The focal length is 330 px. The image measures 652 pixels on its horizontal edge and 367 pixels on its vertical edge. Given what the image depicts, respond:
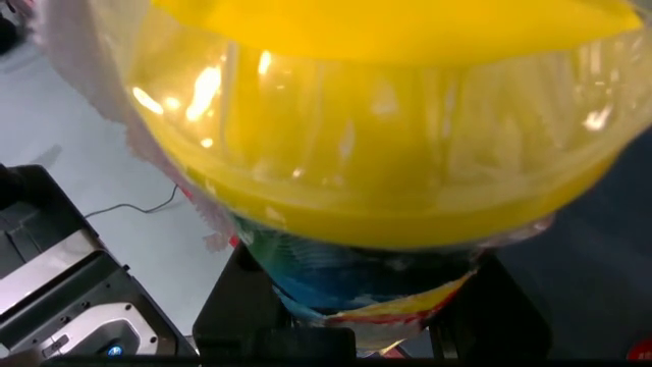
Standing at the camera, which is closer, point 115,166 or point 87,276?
point 87,276

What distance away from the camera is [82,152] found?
167.9cm

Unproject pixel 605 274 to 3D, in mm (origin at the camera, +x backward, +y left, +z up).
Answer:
(-265, -225, -73)

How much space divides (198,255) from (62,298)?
92.3cm

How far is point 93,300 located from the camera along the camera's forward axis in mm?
445

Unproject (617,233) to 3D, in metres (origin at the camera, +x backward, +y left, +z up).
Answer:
(-0.283, -0.251, -0.043)

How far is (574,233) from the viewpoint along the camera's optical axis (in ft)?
0.939

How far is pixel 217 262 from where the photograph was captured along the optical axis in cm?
130.4

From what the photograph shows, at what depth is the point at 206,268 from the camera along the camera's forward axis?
4.283ft

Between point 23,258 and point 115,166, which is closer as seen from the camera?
point 23,258

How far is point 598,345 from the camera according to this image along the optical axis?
9.36 inches

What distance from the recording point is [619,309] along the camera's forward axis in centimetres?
25.0

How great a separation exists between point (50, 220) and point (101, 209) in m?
1.152

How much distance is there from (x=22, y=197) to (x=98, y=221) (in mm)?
1110

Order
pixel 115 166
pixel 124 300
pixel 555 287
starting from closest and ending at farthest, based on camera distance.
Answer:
pixel 555 287, pixel 124 300, pixel 115 166

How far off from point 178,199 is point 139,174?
0.266 meters

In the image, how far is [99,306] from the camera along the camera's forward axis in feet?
1.406

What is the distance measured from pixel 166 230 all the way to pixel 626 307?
1469mm

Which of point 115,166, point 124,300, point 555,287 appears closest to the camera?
point 555,287

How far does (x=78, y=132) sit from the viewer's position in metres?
1.750

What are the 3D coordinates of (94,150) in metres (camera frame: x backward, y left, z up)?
(-1.678, 1.145, 0.167)

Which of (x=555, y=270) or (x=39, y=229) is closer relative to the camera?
(x=555, y=270)

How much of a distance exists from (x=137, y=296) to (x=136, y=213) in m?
1.181
